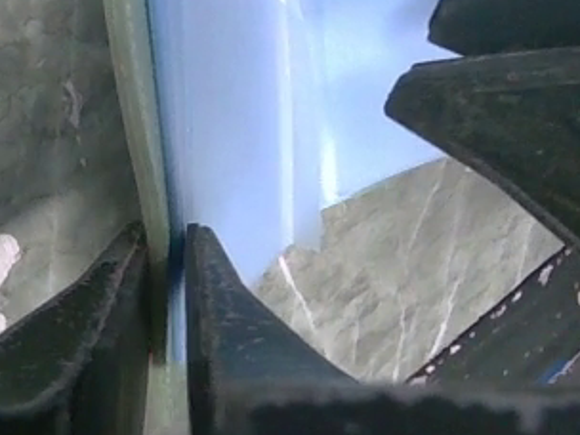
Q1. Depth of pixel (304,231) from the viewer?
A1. 22.3 centimetres

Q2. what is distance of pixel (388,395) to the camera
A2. 3.5 centimetres

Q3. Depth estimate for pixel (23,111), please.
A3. 15.4 centimetres

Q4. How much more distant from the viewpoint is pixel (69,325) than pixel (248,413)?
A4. 5.7 centimetres

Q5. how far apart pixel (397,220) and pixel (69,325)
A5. 17.5 centimetres

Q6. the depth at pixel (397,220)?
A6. 25.5 centimetres

